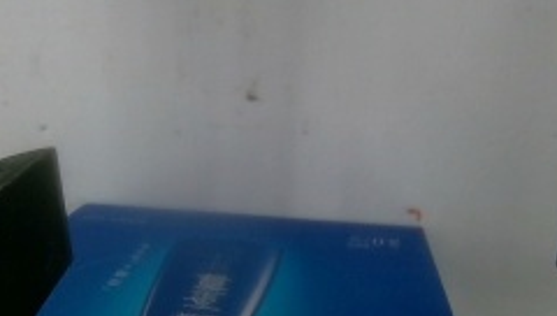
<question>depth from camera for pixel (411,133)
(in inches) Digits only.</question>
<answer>13.0</answer>
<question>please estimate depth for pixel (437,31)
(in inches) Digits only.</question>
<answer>12.2</answer>
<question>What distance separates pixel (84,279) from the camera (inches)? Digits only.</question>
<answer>10.5</answer>
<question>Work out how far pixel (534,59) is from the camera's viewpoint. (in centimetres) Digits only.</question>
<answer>30.9</answer>
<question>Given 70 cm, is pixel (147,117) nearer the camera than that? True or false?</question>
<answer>true</answer>
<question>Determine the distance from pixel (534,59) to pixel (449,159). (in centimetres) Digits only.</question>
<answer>7.9</answer>
